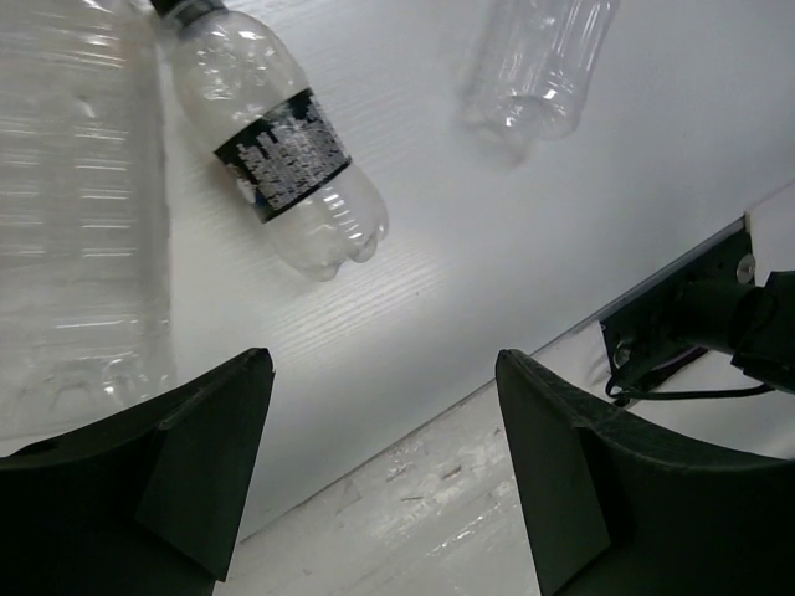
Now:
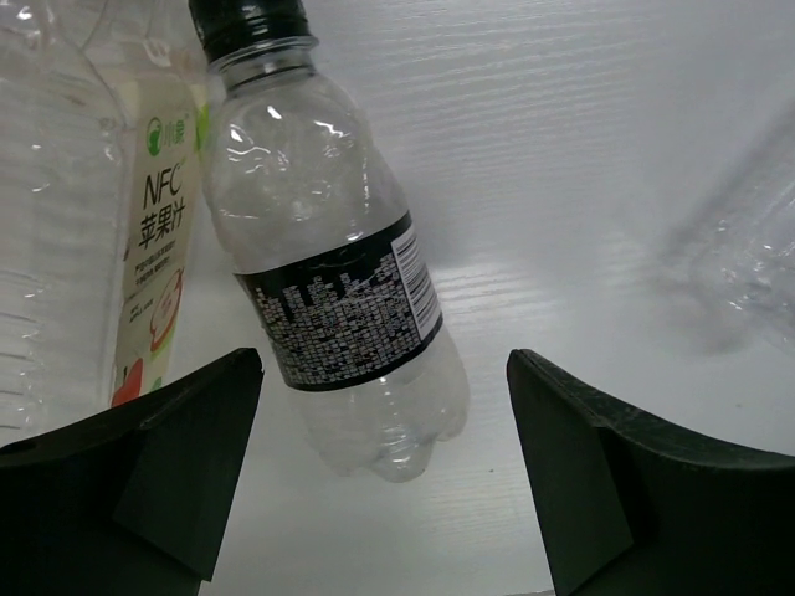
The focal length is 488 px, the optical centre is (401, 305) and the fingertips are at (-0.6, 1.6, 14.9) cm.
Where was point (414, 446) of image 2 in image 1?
[364, 232]
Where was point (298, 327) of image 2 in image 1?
[272, 160]
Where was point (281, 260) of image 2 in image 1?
[248, 119]
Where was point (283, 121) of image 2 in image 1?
[224, 35]
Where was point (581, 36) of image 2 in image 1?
out of view
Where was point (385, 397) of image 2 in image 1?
[338, 198]
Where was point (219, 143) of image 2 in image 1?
[187, 58]
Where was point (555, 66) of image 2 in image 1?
out of view
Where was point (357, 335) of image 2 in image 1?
[309, 155]
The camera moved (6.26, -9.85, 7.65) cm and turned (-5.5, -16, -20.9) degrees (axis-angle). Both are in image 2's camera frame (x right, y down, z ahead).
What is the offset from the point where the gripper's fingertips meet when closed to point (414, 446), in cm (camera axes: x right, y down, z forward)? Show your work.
Match in image 1: (364, 232)
Lens distortion: small
Without the rotation = (364, 232) rotated by (5.5, 16, 20.9) degrees = (538, 198)
Disparity in y = 198 - 446 = -248 px
Pixels from centre = 198 - 305 = -107 px
Depth = (focal length × move down - pixels from centre × move ahead) / disparity = (488 × (-9.85) - (-107) × 7.65) / (-248) = (-4806.8 - (-818.55)) / (-248) = -3988.25 / (-248) = 16.1 cm
Right of the camera = (x - centre x) × depth / focal length = (414 - 401) × 16.1 / 488 = 0.4 cm
Down from the camera = (y - centre y) × depth / focal length = (446 - 305) × 16.1 / 488 = 4.7 cm
Offset = (right, down, depth) - fingertips = (0.4, 4.7, 16.1) - (-0.6, 1.6, 14.9) = (1.0, 3.1, 1.2) cm
Between the fingers? no
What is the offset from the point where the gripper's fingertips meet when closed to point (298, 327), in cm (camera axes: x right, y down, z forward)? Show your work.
Match in image 1: (272, 160)
Lens distortion: small
Without the rotation = (272, 160) rotated by (5.5, 16, 20.9) degrees = (476, 99)
Disparity in y = 99 - 327 = -228 px
Pixels from centre = 99 - 305 = -206 px
Depth = (focal length × move down - pixels from centre × move ahead) / disparity = (488 × (-9.85) - (-206) × 7.65) / (-228) = (-4806.8 - (-1575.9)) / (-228) = -3230.9 / (-228) = 14.2 cm
Right of the camera = (x - centre x) × depth / focal length = (298 - 401) × 14.2 / 488 = -3.0 cm
Down from the camera = (y - centre y) × depth / focal length = (327 - 305) × 14.2 / 488 = 0.6 cm
Offset = (right, down, depth) - fingertips = (-3.0, 0.6, 14.2) - (-0.6, 1.6, 14.9) = (-2.4, -1.0, -0.7) cm
Between the fingers? maybe
